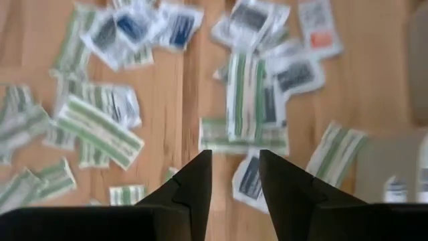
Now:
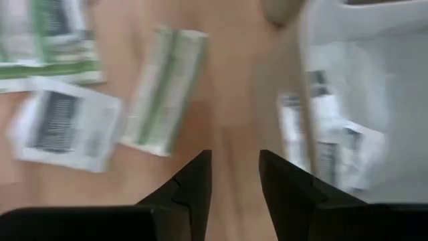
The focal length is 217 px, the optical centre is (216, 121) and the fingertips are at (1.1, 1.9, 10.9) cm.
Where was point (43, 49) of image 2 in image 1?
[258, 131]
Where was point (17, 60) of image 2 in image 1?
[244, 136]
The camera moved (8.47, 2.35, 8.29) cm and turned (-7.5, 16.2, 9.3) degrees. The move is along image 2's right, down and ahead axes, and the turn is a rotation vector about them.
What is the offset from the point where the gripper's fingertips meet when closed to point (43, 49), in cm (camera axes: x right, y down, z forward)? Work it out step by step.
Match in image 1: (258, 131)
Lens distortion: small
With the camera's turn undone = (258, 131) rotated by (7.5, -16.2, -9.3) degrees = (195, 101)
Shift in x = 195 − 43 = 152 px
Pixels from centre = 195 − 216 = -21 px
Depth = (focal length × move right − pixels from centre × move ahead) / shift = (217 × 8.47 − (-21) × 8.29) / 152 = (1837.99 − (-174.09)) / 152 = 2012.08 / 152 = 13.2 cm
Right of the camera ≈ -10.7 cm
Down from the camera ≈ -4.4 cm
From the fingertips = (right, down, depth) − fingertips = (-10.7, -4.4, 13.2) − (1.1, 1.9, 10.9) = (-11.8, -6.3, 2.3) cm
Would closing now pinch that exact spot? no
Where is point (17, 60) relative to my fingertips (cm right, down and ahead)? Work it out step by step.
Match in image 1: (244, 136)
Lens distortion: small
With the camera's turn undone = (244, 136) rotated by (7.5, -16.2, -9.3) degrees = (182, 108)
Shift in x = 182 − 17 = 165 px
Pixels from centre = 182 − 216 = -34 px
Depth = (focal length × move right − pixels from centre × move ahead) / shift = (217 × 8.47 − (-34) × 8.29) / 165 = (1837.99 − (-281.86)) / 165 = 2119.85 / 165 = 12.8 cm
Right of the camera ≈ -11.9 cm
Down from the camera ≈ -3.6 cm
From the fingertips = (right, down, depth) − fingertips = (-11.9, -3.6, 12.8) − (1.1, 1.9, 10.9) = (-13.0, -5.5, 1.9) cm
Would closing now pinch that exact spot? no
